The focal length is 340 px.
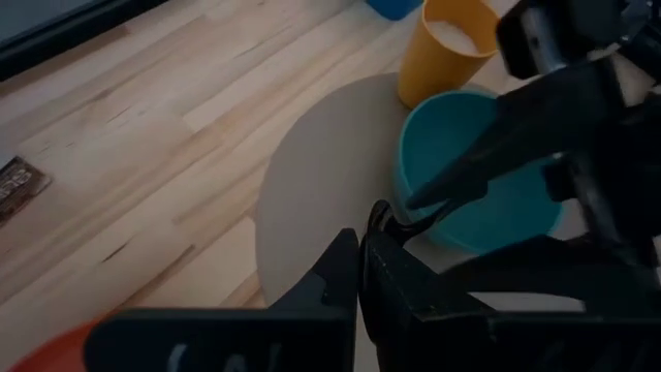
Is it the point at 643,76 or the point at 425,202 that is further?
the point at 643,76

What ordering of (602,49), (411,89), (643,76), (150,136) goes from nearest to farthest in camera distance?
(602,49)
(150,136)
(411,89)
(643,76)

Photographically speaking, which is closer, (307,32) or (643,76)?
(307,32)

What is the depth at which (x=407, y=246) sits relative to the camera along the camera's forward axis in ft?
1.044

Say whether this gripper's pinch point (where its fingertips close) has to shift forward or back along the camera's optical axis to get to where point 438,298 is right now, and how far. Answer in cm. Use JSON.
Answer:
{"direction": "back", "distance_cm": 4.7}

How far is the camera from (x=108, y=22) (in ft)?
1.132

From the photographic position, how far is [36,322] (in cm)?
24.2

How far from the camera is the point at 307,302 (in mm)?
61

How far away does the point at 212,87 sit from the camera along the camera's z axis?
344mm

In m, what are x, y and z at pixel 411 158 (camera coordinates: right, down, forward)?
(0.076, -0.029, 0.322)

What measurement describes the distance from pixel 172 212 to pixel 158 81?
0.461 ft

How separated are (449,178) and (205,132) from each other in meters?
0.250

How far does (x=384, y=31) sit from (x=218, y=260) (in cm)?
33.8

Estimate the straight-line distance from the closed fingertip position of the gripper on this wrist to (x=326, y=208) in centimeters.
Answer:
20.9

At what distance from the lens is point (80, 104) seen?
12.14 inches

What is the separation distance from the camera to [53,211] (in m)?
0.271

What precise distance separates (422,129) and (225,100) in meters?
0.200

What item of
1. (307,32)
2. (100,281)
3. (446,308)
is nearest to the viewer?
(446,308)

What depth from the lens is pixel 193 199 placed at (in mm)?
297

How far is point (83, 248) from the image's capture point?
0.870ft

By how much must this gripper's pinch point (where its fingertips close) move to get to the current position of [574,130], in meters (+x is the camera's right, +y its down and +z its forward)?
(0.093, -0.044, 0.031)

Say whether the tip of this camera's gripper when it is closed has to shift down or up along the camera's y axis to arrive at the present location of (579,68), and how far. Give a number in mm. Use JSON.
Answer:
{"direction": "up", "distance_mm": 70}

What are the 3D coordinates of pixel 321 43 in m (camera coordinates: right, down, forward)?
(-0.013, -0.172, 0.395)

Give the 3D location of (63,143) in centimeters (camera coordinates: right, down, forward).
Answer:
(-23.8, -4.1, 29.3)

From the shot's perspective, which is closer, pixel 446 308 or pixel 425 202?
pixel 446 308

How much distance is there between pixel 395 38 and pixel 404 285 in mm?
416

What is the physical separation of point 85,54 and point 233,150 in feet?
0.585
